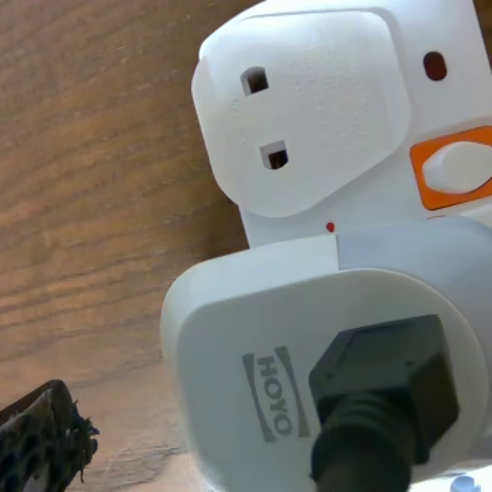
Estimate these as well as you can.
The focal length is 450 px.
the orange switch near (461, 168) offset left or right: 4cm right.
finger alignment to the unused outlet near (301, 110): 1cm right, then 6cm up.
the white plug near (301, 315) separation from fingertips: 3cm.
